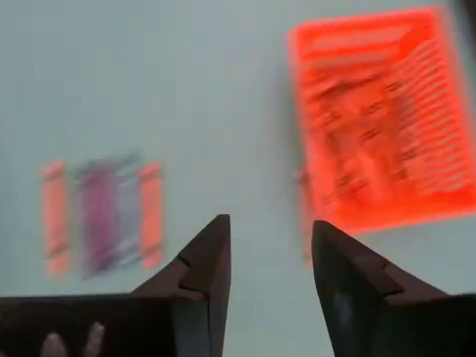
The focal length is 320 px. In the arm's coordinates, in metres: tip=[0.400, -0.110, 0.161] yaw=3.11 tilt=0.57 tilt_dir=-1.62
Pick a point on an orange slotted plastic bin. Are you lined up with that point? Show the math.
Orange slotted plastic bin: pixel (395, 168)
Where the gripper would land: (256, 241)
Offset right in the picture ≈ 0.118 m
Offset up in the picture ≈ 0.062 m
Picture right, in the arm's axes = (cos(yaw), sin(yaw)) = (cos(3.11), sin(3.11)) = (-1.000, 0.032)
Picture up, in the arm's axes = (-sin(yaw), cos(yaw)) = (-0.032, -1.000)
Move = offset right × picture right + offset up × picture up = 0.118 × (-1.000, 0.032) + 0.062 × (-0.032, -1.000) = (-0.120, -0.058) m
New position = tip + move = (0.400, -0.110) + (-0.120, -0.058) = (0.280, -0.168) m
Distance to move = √((-0.120)² + (-0.058)²) = 0.133 m
Lined up (within 0.02 m)? 0.133 ≥ 0.02, so no
